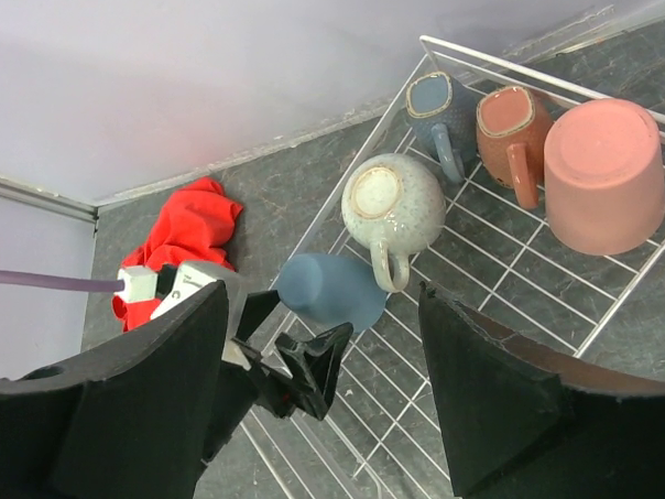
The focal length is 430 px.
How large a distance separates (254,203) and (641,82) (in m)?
0.493

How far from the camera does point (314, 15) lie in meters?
0.425

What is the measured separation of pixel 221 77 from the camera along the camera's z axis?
20.03 inches

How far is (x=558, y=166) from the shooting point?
27.3 cm

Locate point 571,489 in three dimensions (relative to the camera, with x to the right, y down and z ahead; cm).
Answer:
(3.6, 3.6, 6.4)

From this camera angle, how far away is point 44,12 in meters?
0.416

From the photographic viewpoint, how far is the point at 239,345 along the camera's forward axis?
29.3 centimetres

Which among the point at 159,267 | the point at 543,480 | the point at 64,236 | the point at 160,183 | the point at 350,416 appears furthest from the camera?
the point at 64,236

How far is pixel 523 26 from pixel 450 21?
77mm

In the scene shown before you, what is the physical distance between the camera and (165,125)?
23.85 inches

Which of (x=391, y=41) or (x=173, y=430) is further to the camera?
(x=391, y=41)

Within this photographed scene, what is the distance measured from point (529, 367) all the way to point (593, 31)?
49.4 cm

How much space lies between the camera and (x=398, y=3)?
1.360ft

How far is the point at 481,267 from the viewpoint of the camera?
45.6 centimetres

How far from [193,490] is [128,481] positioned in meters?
0.041

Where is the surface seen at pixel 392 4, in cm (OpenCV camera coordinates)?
(5.9, -23.9, 41.6)

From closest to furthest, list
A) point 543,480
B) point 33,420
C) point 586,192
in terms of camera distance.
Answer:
1. point 33,420
2. point 543,480
3. point 586,192

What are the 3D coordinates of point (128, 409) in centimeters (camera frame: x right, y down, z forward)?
(-3.5, 2.8, 7.4)

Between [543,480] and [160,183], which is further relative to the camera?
[160,183]

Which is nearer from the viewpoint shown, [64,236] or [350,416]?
[350,416]

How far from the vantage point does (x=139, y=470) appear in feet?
0.257

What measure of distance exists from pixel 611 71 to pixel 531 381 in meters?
0.483

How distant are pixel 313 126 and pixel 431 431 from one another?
0.414 meters
